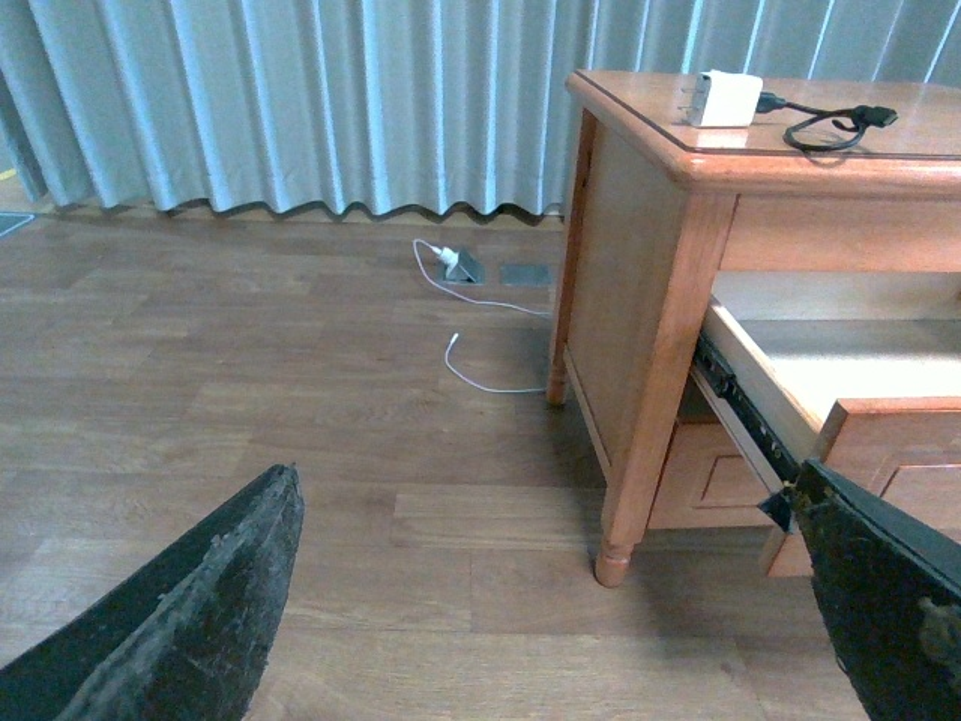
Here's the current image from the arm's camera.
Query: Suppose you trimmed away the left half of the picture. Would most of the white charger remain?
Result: yes
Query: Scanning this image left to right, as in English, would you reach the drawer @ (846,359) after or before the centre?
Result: after
